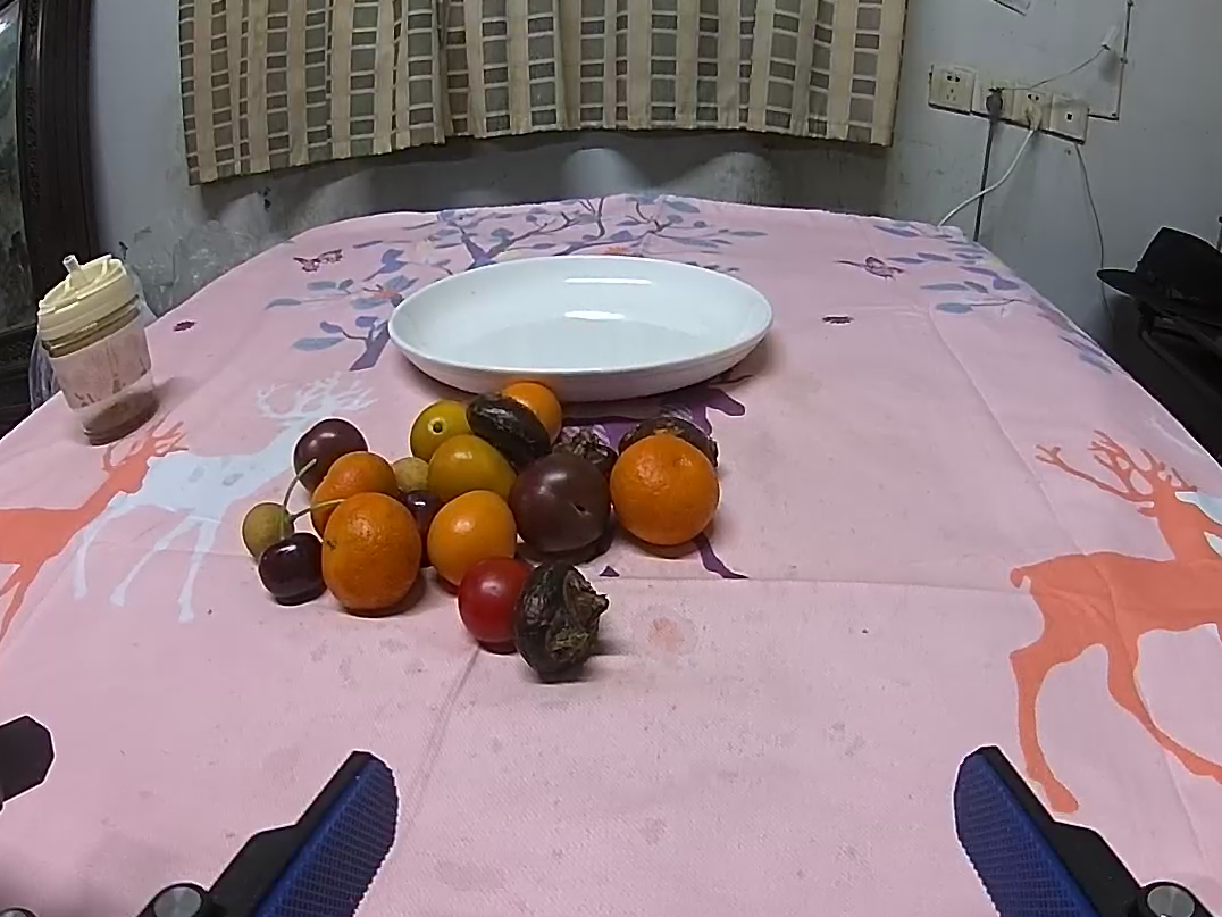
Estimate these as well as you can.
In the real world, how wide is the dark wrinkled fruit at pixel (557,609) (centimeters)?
~2.8 cm.

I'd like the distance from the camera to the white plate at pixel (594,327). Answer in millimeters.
~484 mm.

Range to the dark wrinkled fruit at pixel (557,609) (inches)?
~8.8 in.

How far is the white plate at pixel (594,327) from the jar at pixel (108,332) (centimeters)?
~36.0 cm.

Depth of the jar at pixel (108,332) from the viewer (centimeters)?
~34.2 cm.

